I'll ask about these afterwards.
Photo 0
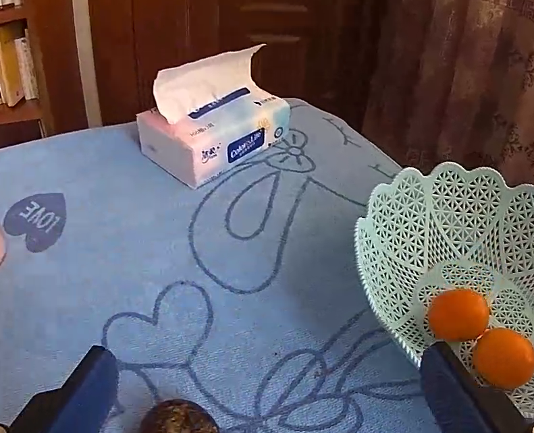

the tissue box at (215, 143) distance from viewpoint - 36.1 cm
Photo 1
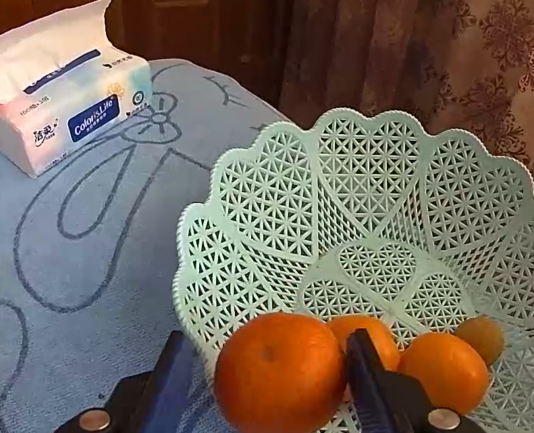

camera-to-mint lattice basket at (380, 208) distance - 25.6 cm
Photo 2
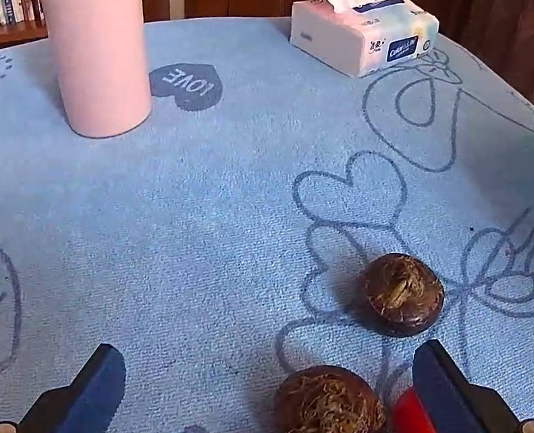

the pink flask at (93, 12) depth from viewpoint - 20.8 cm
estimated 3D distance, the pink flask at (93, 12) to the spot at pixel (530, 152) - 34.1 cm
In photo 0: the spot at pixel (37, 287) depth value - 26.9 cm
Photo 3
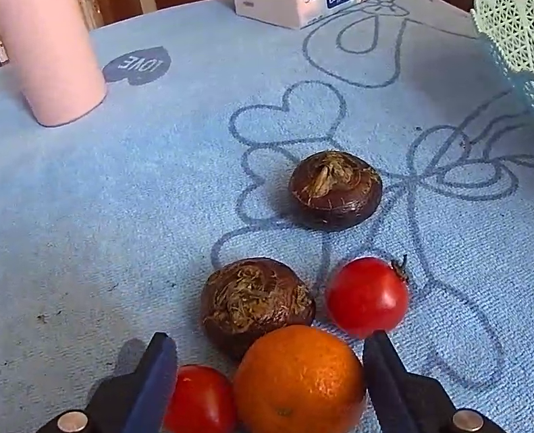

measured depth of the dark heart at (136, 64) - 33.6 cm
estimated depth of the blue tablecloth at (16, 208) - 21.8 cm
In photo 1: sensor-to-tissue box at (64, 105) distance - 26.8 cm
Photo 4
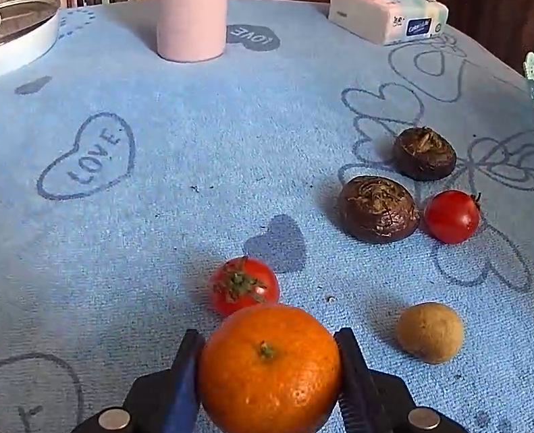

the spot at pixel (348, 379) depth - 9.2 cm
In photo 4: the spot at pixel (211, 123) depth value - 26.9 cm
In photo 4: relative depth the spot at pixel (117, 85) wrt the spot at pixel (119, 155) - 6.1 cm
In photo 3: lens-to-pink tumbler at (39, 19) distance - 22.9 cm
